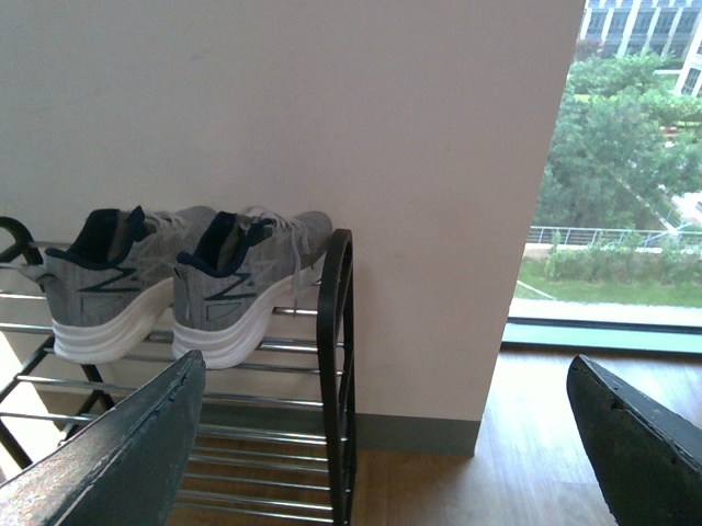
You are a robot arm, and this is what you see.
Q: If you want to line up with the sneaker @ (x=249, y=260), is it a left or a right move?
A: left
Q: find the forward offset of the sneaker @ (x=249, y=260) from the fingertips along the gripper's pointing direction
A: 11.2 inches
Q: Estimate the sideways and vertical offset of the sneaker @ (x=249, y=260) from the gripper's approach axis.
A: 4.1 inches to the left, 5.1 inches down
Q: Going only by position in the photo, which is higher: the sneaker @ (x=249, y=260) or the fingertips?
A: the sneaker @ (x=249, y=260)
